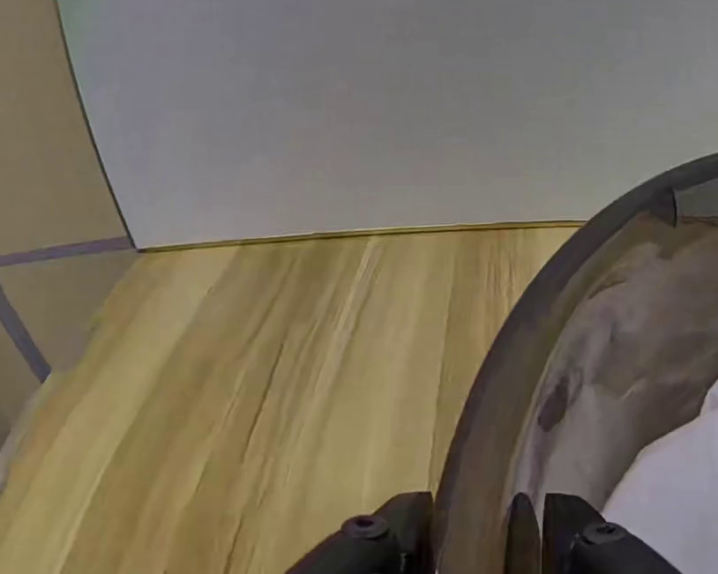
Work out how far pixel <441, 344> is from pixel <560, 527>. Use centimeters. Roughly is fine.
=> About 25 centimetres
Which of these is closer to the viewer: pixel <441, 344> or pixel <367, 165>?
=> Pixel <441, 344>
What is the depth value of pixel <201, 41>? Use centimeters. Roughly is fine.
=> About 39 centimetres
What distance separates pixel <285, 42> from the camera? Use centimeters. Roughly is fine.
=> About 37 centimetres
